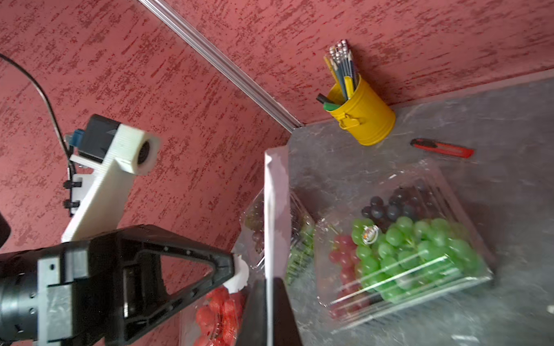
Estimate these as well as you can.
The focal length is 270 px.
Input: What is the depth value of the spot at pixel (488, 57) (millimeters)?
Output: 430 millimeters
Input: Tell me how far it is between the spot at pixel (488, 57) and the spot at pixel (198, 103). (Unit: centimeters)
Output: 66.3 centimeters
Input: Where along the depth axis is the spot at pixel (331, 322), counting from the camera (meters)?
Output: 0.454 meters
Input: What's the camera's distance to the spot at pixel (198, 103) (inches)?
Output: 30.8 inches
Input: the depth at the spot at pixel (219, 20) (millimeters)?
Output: 652 millimeters
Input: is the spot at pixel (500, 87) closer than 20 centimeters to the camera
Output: No
